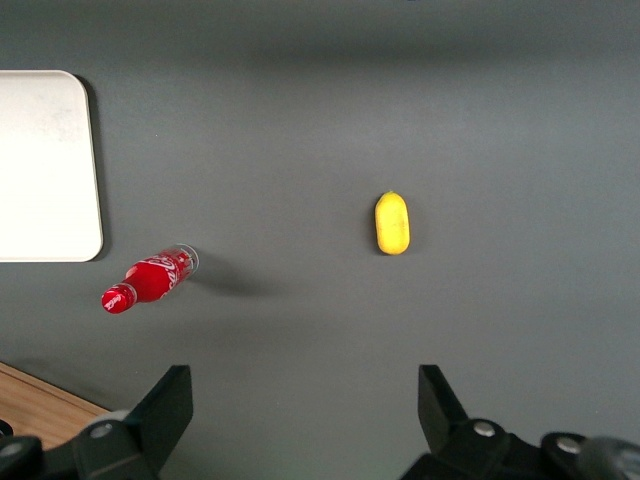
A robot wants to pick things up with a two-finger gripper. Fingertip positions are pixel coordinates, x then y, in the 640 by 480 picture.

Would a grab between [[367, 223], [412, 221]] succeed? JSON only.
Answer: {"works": true}

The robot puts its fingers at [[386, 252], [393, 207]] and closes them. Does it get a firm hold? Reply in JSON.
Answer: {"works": false, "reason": "finger_hits_object"}

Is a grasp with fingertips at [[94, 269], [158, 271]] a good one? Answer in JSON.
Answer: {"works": false, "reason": "slips"}

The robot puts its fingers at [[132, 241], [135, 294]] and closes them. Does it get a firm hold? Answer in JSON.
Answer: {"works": false, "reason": "finger_hits_object"}

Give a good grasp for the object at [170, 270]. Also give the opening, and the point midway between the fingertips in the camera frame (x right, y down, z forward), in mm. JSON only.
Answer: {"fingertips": [[119, 270], [146, 307]], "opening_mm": 50, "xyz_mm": [-211, 54, 422]}

